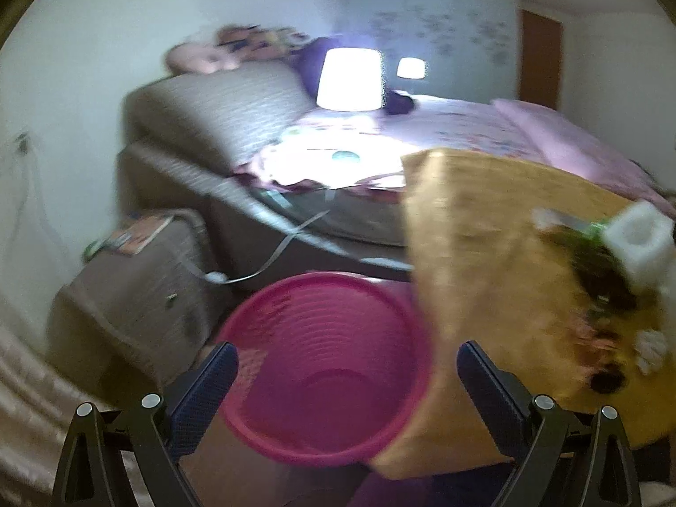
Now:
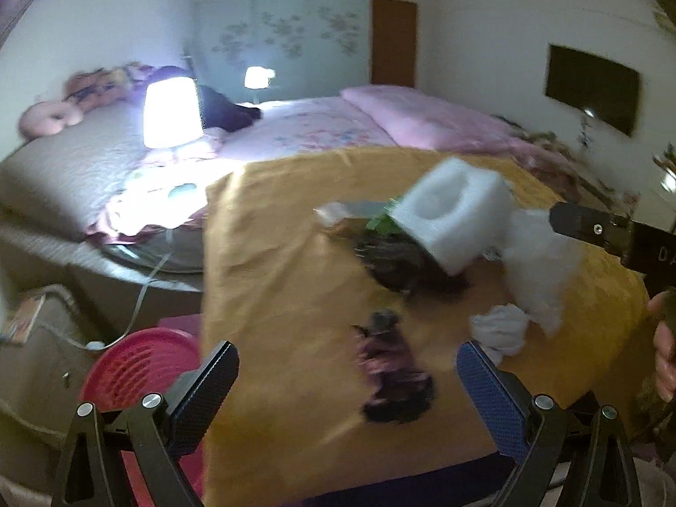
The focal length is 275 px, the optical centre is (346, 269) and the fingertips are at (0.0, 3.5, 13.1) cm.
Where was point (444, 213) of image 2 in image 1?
[641, 243]
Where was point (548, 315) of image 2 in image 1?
out of view
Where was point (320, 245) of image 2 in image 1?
[534, 241]
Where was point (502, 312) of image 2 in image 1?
[657, 334]
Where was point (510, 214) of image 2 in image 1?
[671, 260]
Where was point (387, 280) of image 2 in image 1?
[593, 285]
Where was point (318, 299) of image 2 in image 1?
[540, 286]
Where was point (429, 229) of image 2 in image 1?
[633, 253]
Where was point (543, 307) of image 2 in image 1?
out of view
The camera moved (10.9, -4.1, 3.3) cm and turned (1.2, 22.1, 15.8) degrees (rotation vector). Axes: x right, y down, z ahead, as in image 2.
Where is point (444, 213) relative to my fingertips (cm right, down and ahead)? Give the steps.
Same point in image 1: (641, 243)
Lens distortion: too large to triangulate
Depth by eye ≈ 18.5 cm
Right of the camera ≈ 7.0 cm
Down from the camera ≈ -4.0 cm
Offset = (right, down, depth) − fingertips = (7.0, -4.0, 18.5) − (0.0, 3.5, 13.1) = (7.0, -7.5, 5.4) cm
Between the fingers? no
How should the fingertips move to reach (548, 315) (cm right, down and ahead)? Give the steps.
Same point in image 1: out of view, so can't triangulate
Depth by eye ≈ 17.2 cm
Right of the camera ≈ 16.0 cm
Down from the camera ≈ 3.7 cm
Offset = (right, down, depth) − fingertips = (16.0, 3.7, 17.2) − (0.0, 3.5, 13.1) = (16.0, 0.2, 4.1) cm
Between the fingers? no
